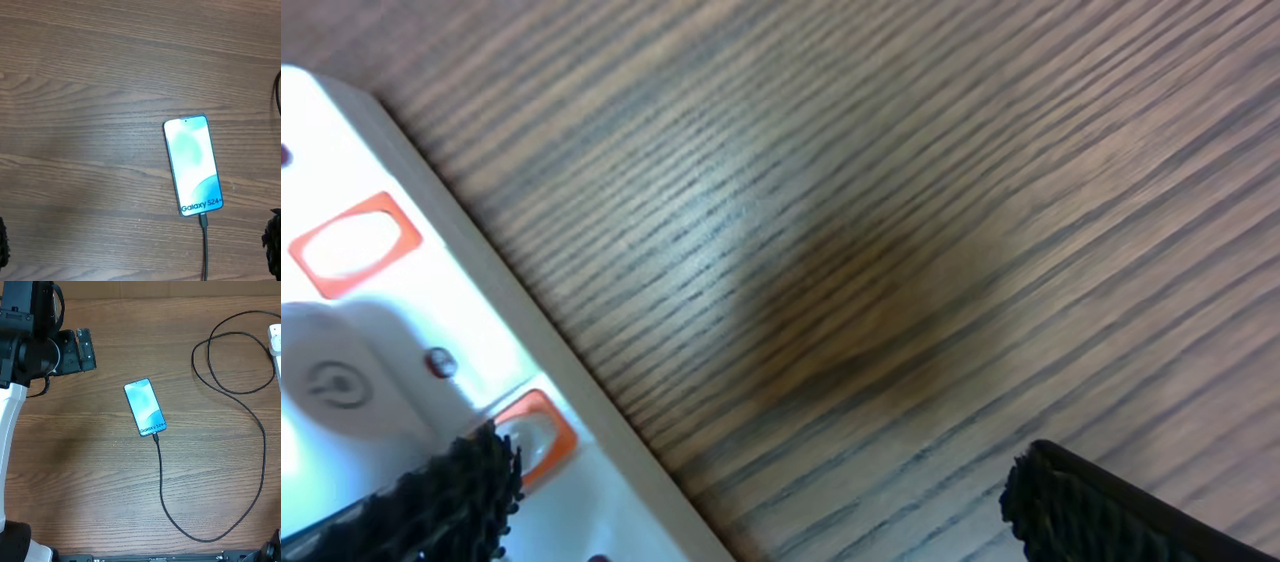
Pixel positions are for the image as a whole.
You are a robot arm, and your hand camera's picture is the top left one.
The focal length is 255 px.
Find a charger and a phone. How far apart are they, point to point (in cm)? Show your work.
Charger: pixel (204, 239), depth ≈ 41.9 cm
Phone: pixel (193, 163), depth ≈ 41.4 cm
Gap in the image plane ≈ 12.8 cm
Depth gap = 41.9 − 41.4 = 0.5 cm
Distance = √(gap in the image plane² + depth gap²) = √(12.8² + 0.5²) = 12.8 cm
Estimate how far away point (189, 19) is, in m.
0.43
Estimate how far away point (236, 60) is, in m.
0.44
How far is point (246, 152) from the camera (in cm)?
43.8
